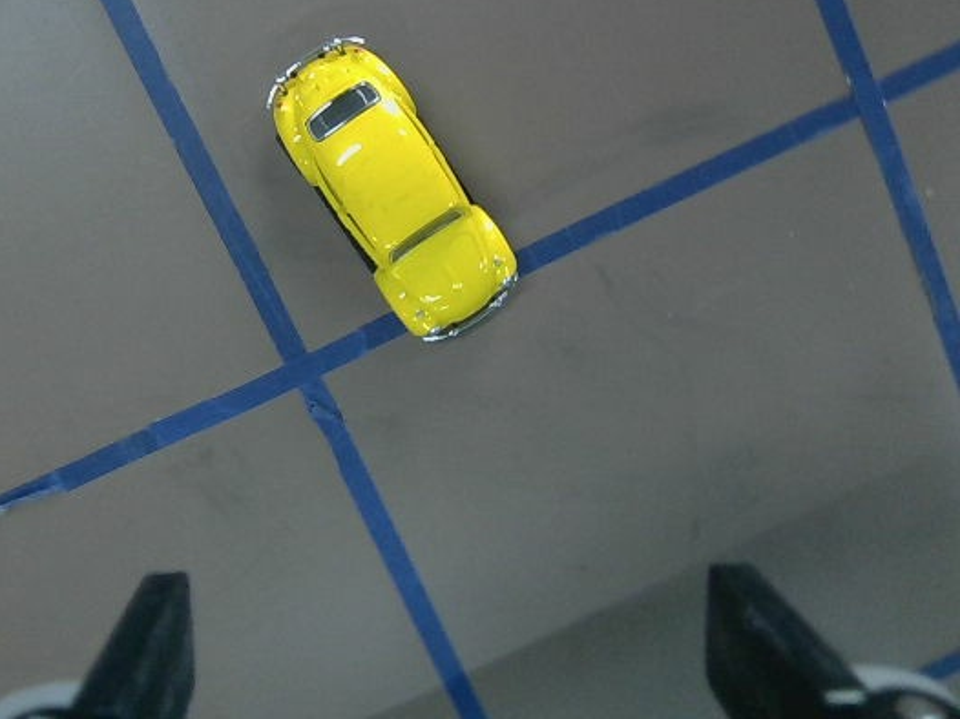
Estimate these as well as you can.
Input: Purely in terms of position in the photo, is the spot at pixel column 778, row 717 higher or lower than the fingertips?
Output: lower
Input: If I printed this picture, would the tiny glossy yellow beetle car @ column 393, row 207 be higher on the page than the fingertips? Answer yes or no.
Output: yes
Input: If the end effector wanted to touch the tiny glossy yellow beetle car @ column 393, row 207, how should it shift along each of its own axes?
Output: left 0.008 meters, then up 0.072 meters, then forward 0.130 meters
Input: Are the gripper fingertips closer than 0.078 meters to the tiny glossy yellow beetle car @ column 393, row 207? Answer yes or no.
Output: no
